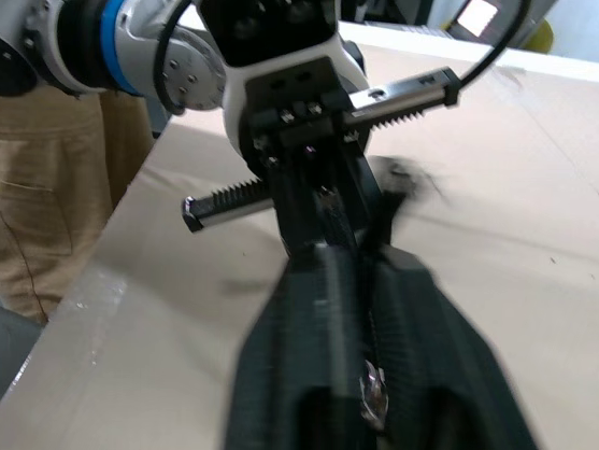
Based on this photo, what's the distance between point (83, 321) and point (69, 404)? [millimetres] Around 42 millimetres, point to point.
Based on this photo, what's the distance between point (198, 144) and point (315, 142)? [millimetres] Around 215 millimetres, point to point.
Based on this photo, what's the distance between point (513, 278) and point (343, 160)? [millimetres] Around 183 millimetres, point to point.
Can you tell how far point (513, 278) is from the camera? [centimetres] Roughly 26.3 centimetres.
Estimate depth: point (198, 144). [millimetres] I'd say 337 millimetres.
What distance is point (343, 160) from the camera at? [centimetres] That's 13.4 centimetres.
